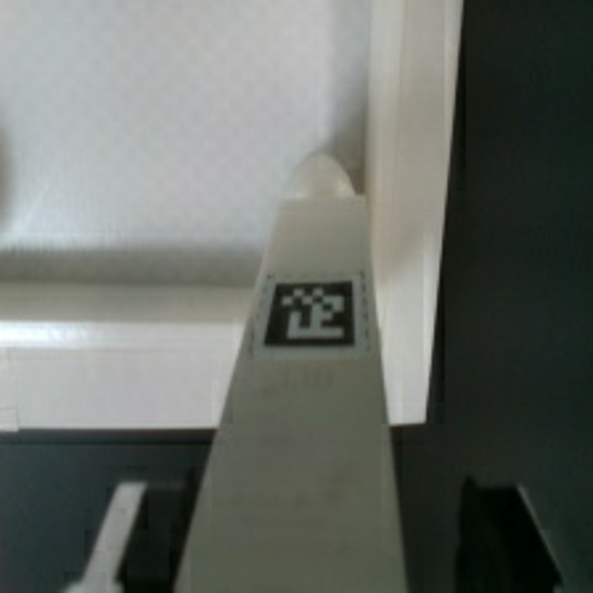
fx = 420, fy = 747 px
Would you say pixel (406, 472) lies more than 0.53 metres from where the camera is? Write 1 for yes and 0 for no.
0

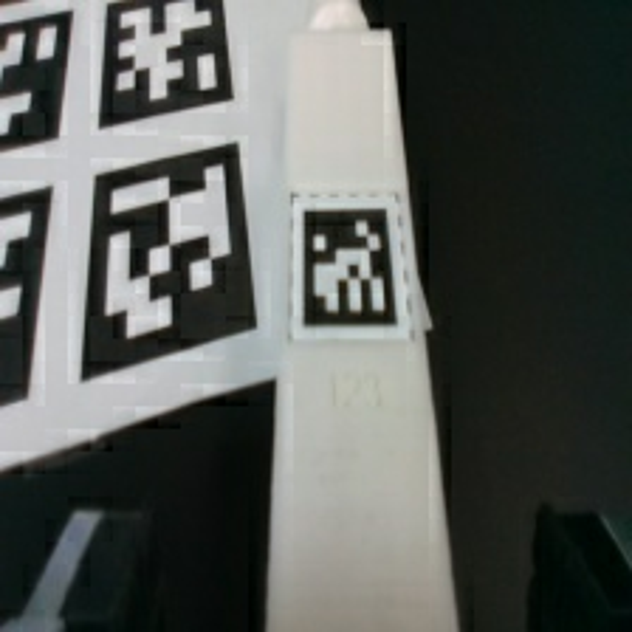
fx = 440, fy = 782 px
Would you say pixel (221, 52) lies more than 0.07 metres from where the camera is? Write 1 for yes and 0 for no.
1

